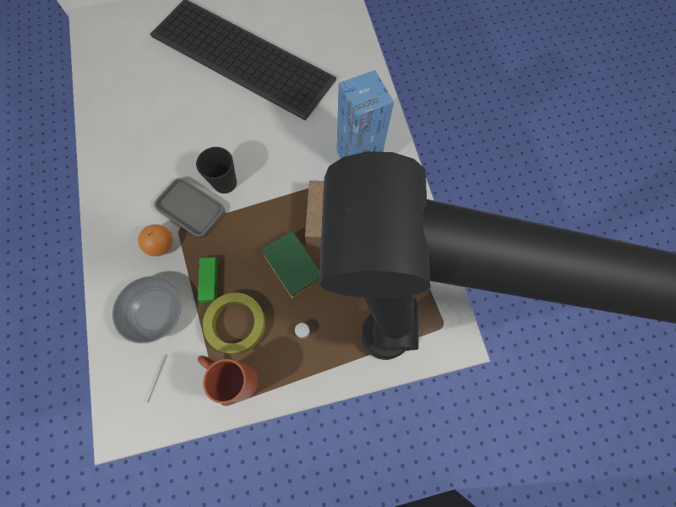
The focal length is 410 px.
Give me the range from the camera to the block at column 208, row 280. Report lengths in centimeters. A rough figure will do. Leave out the unit.
77

Determine the distance from the tray at column 189, row 208 to the cup at column 217, row 166. Report lengths in centimeters. A rough figure will do. Leave out the unit.
10

Where along the depth axis is the cup at column 217, row 166, counting from the camera (centimeters)? A rough figure will do. Leave out the unit.
84

I need the actual distance from the block at column 208, row 280 to the keyboard at column 244, row 58, not the on-screen one. Report lengths in centimeters. A rough figure will do. Leave out the unit.
52

From this vantage point, how far off is the keyboard at column 244, row 58 (centimeters)? A rough figure will do. Leave out the unit.
94

